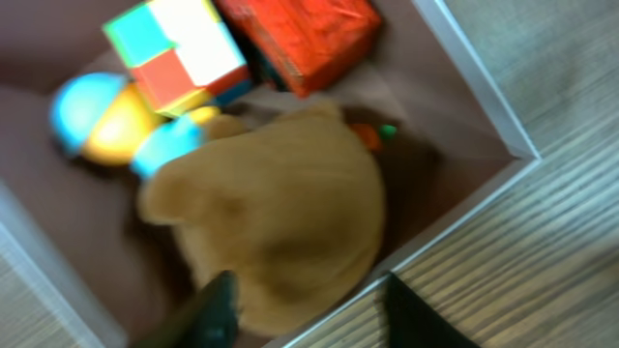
Prompt: Give me a length estimate for the yellow disc at pixel 128,124. In cm, please.
Response: ~4.3 centimetres

